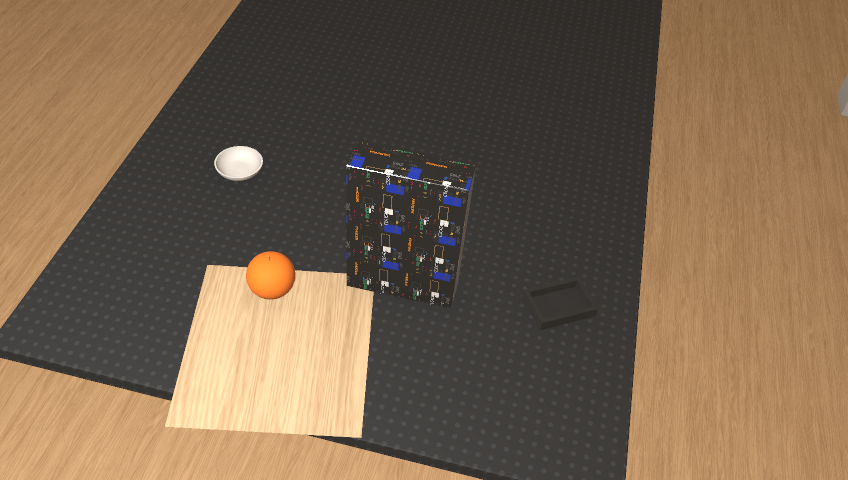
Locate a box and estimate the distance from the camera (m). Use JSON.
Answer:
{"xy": [406, 223], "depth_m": 1.262}

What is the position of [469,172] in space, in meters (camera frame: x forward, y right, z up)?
(1.211, 0.066, 0.098)

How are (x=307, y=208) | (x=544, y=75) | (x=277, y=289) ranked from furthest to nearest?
(x=544, y=75) > (x=307, y=208) > (x=277, y=289)

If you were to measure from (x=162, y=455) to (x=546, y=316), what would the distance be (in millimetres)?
1037

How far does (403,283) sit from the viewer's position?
1.366m

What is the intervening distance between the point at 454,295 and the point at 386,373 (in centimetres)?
19.1

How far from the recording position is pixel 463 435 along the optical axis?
4.035ft

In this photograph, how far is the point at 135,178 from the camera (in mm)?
1543

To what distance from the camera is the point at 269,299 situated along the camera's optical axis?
53.40 inches

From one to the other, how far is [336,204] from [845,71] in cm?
247.8

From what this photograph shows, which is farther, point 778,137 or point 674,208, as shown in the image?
point 778,137

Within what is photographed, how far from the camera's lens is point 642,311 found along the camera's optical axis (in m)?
2.309

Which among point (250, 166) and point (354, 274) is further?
point (250, 166)

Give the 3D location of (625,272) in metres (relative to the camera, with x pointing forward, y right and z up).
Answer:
(1.470, 0.356, -0.057)

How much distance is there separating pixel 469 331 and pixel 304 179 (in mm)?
453

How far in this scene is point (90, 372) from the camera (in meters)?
1.261

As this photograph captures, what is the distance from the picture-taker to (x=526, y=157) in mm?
1659

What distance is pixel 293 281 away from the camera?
4.450ft
